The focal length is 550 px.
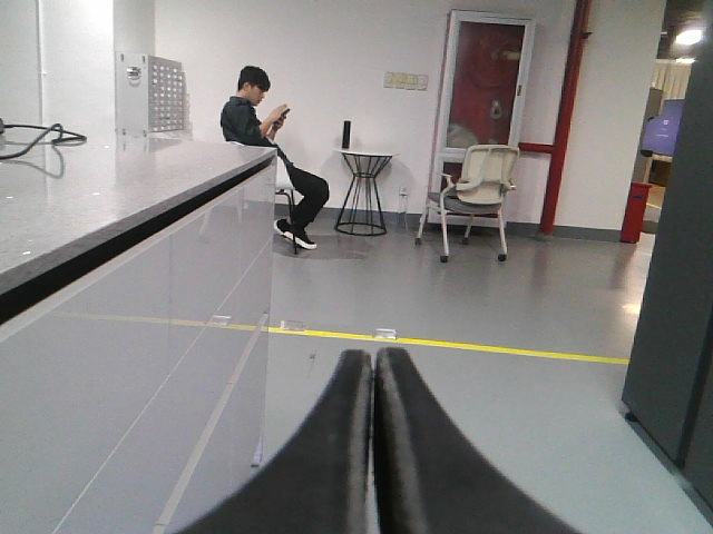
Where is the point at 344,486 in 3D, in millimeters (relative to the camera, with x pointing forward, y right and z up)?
(69, 0, -30)

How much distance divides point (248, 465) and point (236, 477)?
0.197 metres

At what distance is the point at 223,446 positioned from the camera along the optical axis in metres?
1.076

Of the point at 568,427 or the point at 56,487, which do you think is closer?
the point at 56,487

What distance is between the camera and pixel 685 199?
1.761 meters

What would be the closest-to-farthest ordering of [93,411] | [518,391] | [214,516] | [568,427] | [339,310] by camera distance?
[214,516]
[93,411]
[568,427]
[518,391]
[339,310]

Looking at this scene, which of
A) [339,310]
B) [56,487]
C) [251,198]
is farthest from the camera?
[339,310]

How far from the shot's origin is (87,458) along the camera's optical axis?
1.647 ft

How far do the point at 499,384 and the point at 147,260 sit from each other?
1.927 metres

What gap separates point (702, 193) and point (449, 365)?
1163 millimetres

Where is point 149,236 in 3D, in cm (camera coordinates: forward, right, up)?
(62.0, -21.6, 0.8)

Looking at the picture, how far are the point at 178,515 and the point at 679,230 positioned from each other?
169.8 centimetres

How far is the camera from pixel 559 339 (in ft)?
9.105

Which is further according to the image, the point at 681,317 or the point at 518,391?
the point at 518,391

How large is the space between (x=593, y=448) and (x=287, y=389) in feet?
3.507

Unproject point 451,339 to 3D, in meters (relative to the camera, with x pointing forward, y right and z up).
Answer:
(2.654, 0.524, -0.462)

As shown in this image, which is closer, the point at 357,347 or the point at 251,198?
the point at 251,198

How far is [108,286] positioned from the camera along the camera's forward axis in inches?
20.55

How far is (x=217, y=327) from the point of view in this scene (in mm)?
942

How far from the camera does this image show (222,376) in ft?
3.313

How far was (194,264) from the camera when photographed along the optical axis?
789 millimetres

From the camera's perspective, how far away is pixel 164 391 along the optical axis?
69.5 cm

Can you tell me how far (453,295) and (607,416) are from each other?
4.369ft
